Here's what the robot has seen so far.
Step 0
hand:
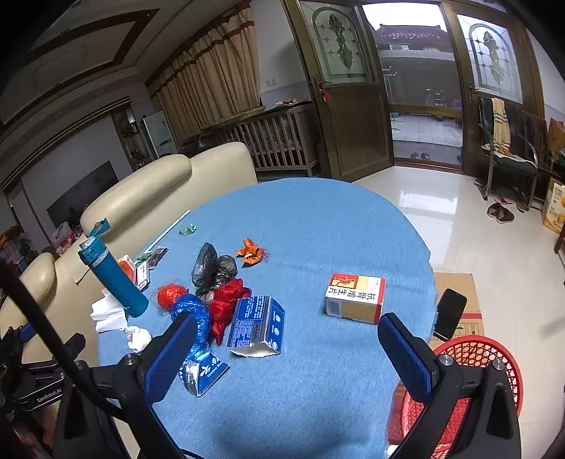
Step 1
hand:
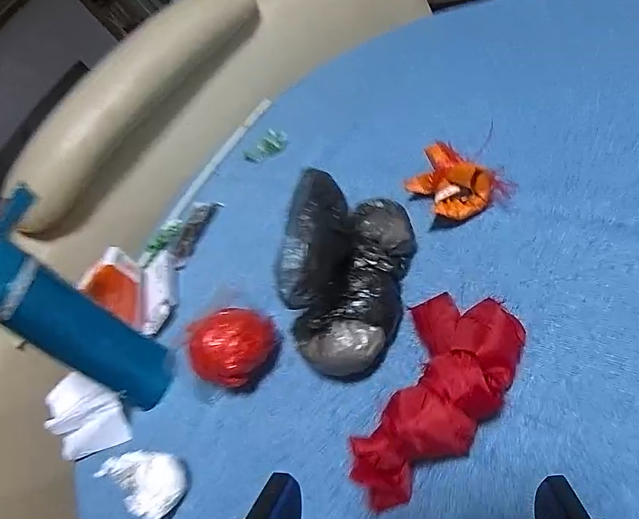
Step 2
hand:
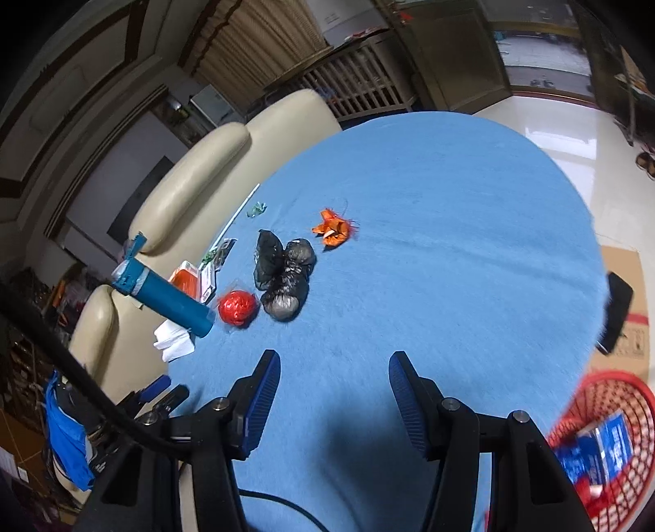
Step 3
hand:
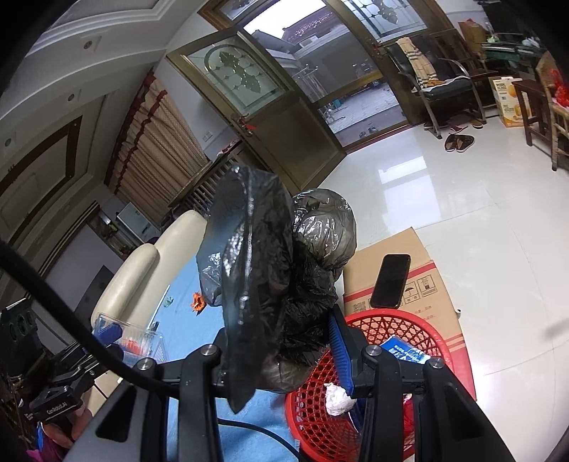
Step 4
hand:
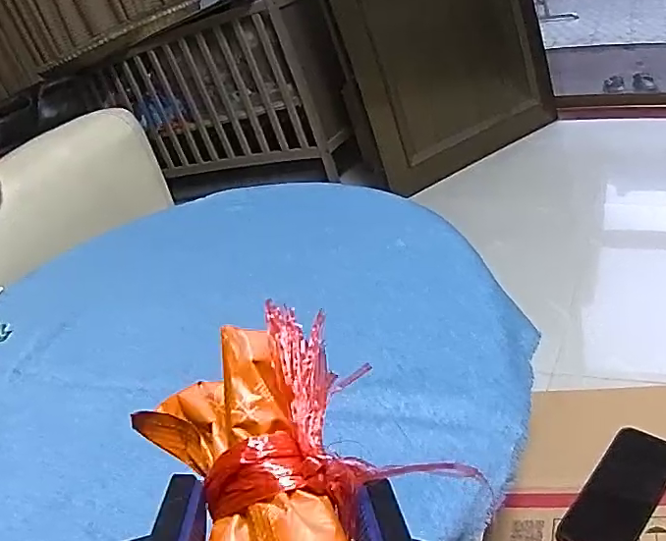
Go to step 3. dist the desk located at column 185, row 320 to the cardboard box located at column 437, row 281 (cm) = 68.0
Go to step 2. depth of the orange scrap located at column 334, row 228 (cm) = 35.8
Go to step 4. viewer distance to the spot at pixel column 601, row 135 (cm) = 228.1
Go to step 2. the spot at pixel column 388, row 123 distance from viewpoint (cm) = 53.5
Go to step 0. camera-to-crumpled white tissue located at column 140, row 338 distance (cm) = 32.8
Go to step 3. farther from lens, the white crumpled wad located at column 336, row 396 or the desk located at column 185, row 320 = desk
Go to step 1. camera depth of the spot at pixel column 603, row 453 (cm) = 15.8
